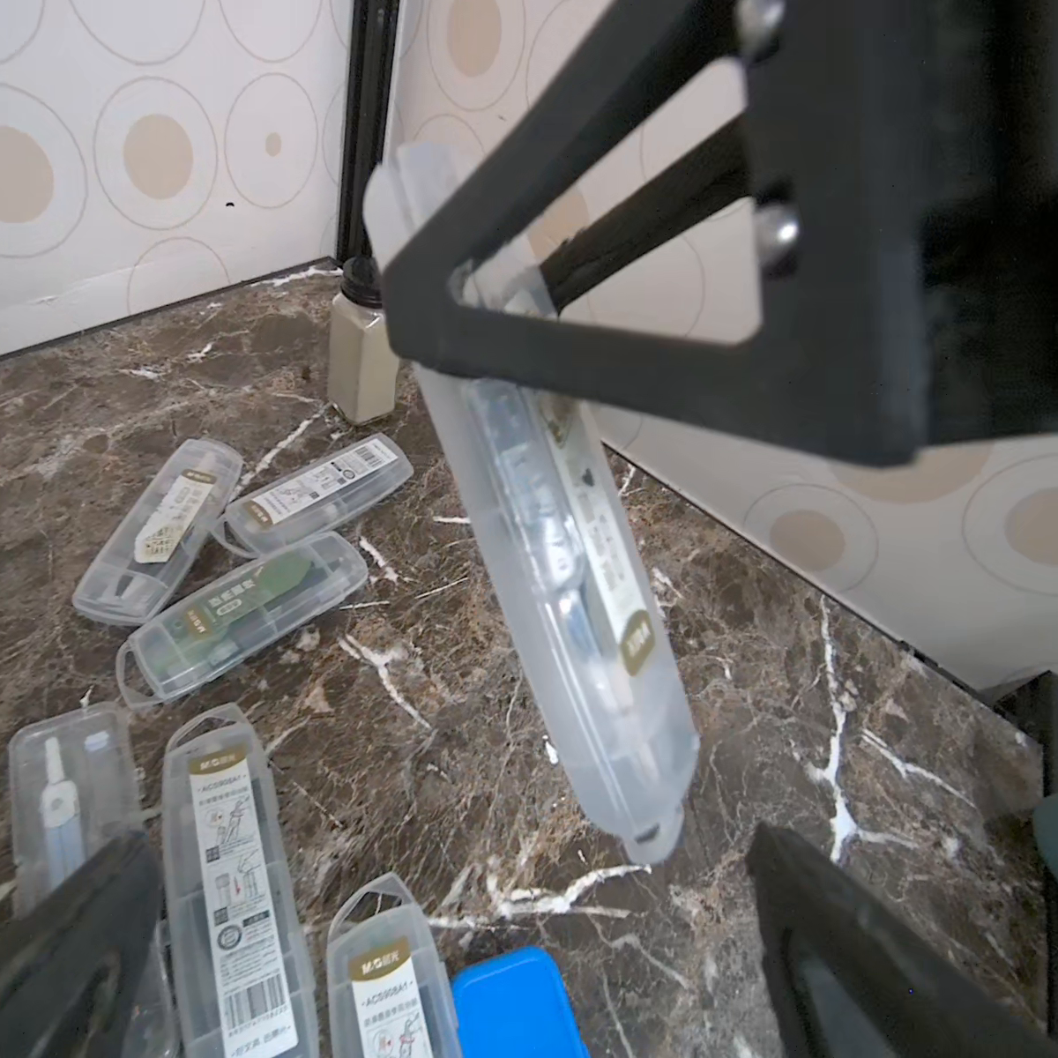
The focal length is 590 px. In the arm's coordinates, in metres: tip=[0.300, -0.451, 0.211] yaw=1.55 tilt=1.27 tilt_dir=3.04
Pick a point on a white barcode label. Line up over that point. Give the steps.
White barcode label: pixel (368, 457)
Spot straight below the gripper: (344, 1034)
Offset right in the image ≈ -0.021 m (measured parallel to the ground, though from here the point appears right of the landing spot)
Offset up in the image ≈ 0.293 m
Image right, in the arm's axes = (cos(yaw), sin(yaw)) = (cos(1.55), sin(1.55)) = (0.021, 1.000)
Image up, in the arm's axes = (-sin(yaw), cos(yaw)) = (-1.000, 0.021)
Move = offset right × image right + offset up × image up = -0.021 × (0.021, 1.000) + 0.293 × (-1.000, 0.021) = (-0.293, -0.015) m
Goal = tip + move = (0.300, -0.451) + (-0.293, -0.015) = (0.007, -0.466) m
Distance to move = √((-0.293)² + (-0.015)²) = 0.293 m
Lined up before moving (within 0.02 m)? 0.293 ≥ 0.02, so no
